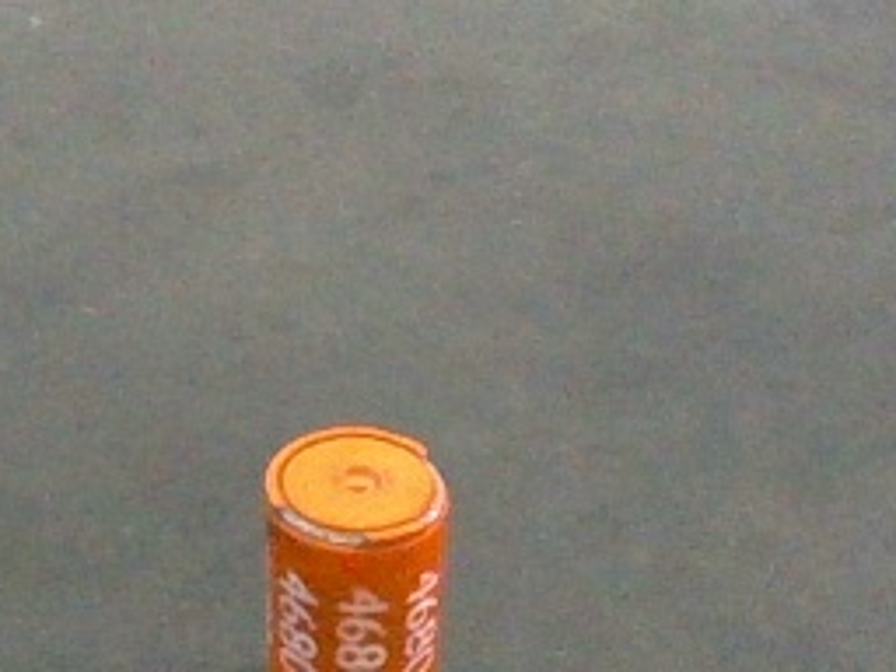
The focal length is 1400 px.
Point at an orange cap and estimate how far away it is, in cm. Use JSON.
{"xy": [355, 600], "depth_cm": 33.6}
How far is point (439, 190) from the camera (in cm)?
70.2
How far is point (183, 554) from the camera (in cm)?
44.5
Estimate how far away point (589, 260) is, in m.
0.637
